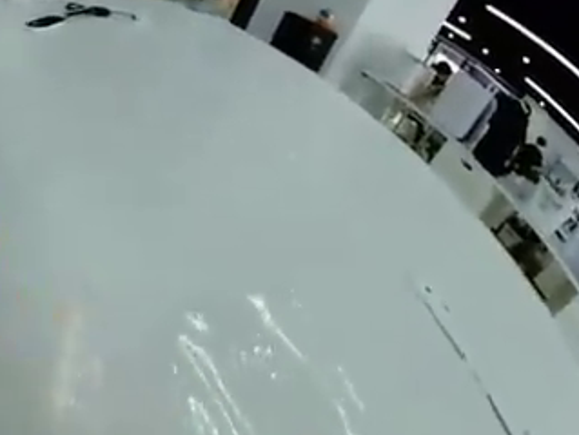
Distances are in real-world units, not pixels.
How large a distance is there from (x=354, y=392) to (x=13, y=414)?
242 millimetres

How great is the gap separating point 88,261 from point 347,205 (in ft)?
1.20

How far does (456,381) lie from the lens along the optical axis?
36.4cm

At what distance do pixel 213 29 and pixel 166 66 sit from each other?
0.66 meters

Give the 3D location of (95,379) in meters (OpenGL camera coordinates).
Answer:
(-0.108, -0.090, -0.180)

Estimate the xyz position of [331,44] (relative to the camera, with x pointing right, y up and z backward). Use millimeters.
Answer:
(324, 1158, -2359)

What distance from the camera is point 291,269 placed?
0.35 meters

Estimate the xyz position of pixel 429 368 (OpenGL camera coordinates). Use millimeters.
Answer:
(150, -144, -353)

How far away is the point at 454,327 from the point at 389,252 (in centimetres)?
12.8

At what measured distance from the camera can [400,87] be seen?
238.3 cm

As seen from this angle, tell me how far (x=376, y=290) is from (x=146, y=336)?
0.855 ft

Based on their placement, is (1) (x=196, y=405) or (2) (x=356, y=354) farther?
(2) (x=356, y=354)

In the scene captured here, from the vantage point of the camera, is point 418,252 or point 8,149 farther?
point 418,252

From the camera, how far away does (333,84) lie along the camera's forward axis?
2502mm

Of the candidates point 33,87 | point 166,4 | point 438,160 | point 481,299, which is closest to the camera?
point 33,87

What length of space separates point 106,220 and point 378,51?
8.699 ft

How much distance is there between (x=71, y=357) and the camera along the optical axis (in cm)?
18.2

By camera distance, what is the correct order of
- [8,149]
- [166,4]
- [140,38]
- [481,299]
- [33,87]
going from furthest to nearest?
[166,4]
[140,38]
[481,299]
[33,87]
[8,149]

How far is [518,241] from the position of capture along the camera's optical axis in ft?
13.29

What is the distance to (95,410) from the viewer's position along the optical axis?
0.546 feet

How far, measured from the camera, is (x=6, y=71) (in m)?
0.41

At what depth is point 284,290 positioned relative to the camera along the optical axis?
0.32 m

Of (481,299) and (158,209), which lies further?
(481,299)
